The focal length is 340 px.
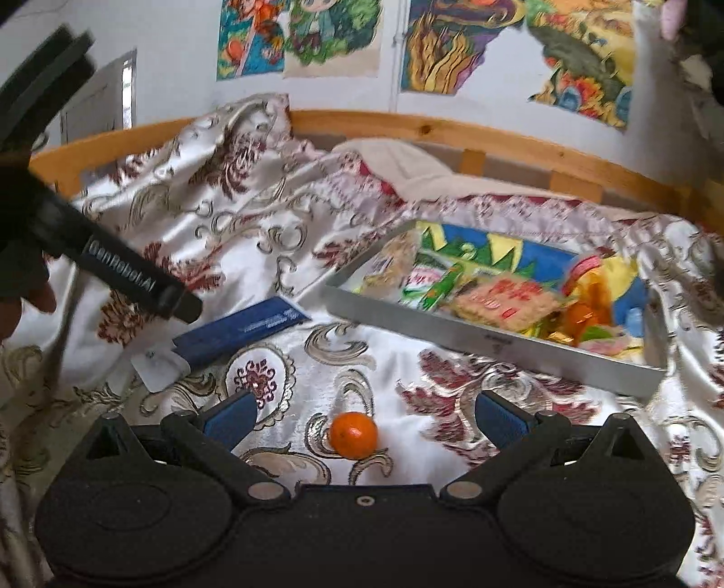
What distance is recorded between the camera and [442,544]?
1.69 inches

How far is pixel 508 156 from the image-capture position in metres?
0.59

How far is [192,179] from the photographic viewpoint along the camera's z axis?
0.44m

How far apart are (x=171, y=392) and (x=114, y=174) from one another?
15.56 inches

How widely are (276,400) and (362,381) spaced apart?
0.07 meters

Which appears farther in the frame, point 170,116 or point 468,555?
point 170,116

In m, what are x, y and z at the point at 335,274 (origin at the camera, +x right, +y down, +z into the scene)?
(-0.034, -0.042, 0.371)

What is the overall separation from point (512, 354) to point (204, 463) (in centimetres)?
26.5

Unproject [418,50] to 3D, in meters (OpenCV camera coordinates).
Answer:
(0.117, -0.582, 0.579)

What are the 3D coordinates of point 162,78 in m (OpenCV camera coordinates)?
(-0.711, -0.814, 0.801)

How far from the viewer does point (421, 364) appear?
27.8 cm

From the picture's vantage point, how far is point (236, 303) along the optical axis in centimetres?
31.8

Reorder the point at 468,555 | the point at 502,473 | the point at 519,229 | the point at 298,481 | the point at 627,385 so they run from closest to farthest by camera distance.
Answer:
the point at 468,555, the point at 502,473, the point at 298,481, the point at 627,385, the point at 519,229

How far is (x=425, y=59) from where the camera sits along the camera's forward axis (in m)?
0.59

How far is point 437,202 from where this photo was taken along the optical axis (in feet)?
1.93

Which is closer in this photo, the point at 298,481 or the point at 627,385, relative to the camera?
the point at 298,481

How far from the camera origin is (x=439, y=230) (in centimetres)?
51.3

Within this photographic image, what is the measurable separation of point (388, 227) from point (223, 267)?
27.9 cm

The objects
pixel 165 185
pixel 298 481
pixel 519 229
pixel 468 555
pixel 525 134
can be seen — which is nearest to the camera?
pixel 468 555

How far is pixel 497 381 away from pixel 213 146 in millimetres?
531

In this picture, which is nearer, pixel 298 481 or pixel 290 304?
pixel 298 481

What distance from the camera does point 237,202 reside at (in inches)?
20.50

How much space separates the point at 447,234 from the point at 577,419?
13.82 inches
